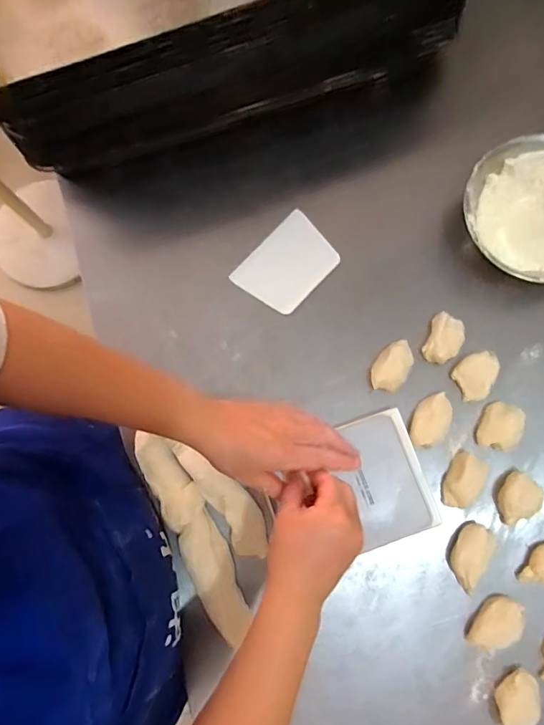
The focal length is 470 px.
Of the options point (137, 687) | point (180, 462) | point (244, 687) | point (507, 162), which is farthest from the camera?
point (507, 162)

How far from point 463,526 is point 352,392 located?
0.209 metres

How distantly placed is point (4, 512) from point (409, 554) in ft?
1.510

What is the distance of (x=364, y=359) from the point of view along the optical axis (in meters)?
0.605

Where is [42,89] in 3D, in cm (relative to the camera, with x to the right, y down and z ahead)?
(-23.4, -27.6, 50.2)

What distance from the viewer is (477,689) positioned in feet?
1.657

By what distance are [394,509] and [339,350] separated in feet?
0.686

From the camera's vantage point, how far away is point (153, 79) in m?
0.534

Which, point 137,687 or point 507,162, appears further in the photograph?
point 507,162

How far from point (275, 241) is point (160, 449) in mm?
309

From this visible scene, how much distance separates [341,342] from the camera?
24.00 inches

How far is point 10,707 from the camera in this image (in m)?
0.191

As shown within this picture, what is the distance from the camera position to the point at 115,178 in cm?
69.9

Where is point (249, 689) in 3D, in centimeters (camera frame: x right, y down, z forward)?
(-1.7, 25.2, 34.1)

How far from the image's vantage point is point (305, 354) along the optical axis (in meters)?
0.598

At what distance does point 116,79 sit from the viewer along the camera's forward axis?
522 mm

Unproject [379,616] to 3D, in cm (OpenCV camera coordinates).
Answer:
(12.8, 30.3, 52.9)

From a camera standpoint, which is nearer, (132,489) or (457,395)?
(132,489)

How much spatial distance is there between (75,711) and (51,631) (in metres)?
0.044

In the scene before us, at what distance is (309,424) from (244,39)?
0.420m

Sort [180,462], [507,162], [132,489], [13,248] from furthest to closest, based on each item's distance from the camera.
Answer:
[13,248]
[507,162]
[180,462]
[132,489]

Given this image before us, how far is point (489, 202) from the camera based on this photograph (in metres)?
0.616

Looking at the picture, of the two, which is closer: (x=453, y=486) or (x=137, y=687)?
(x=137, y=687)
